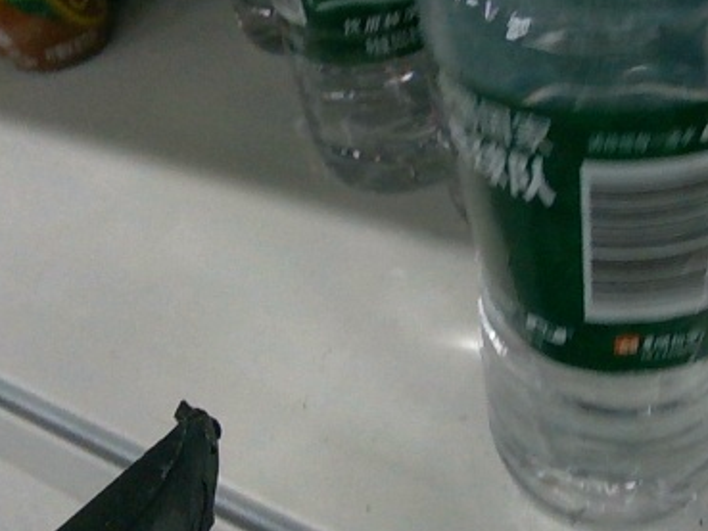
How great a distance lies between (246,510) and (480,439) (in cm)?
7.0

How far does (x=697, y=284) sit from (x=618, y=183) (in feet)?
0.081

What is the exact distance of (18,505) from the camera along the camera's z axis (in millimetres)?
251

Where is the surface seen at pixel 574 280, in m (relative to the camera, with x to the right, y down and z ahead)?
(0.032, 0.002, 0.107)

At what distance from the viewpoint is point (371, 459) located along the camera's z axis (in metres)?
0.223

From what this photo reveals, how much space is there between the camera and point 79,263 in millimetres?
310

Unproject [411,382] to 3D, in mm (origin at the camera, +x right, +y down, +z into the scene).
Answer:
(18, 37, 237)

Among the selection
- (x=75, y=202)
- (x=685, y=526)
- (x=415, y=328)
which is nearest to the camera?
(x=685, y=526)

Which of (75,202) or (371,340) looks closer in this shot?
(371,340)

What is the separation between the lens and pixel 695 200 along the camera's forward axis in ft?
0.306

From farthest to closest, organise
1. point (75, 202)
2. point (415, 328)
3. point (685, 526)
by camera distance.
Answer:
point (75, 202) > point (415, 328) > point (685, 526)

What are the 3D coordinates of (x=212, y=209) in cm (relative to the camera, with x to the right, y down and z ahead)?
(-5.6, -2.2, 31.5)

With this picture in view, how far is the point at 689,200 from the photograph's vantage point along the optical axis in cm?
9.3

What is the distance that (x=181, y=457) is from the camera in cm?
9.3

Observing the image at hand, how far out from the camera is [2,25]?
0.389 metres

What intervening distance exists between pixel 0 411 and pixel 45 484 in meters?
0.038

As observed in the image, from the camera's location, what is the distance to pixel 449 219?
11.16 inches

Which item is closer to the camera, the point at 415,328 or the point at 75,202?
the point at 415,328

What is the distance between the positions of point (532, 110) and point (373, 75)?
17.2cm

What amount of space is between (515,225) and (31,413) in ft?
0.707

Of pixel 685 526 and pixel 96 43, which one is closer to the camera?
pixel 685 526

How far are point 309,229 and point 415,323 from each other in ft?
0.215

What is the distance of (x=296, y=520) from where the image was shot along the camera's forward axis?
0.217m
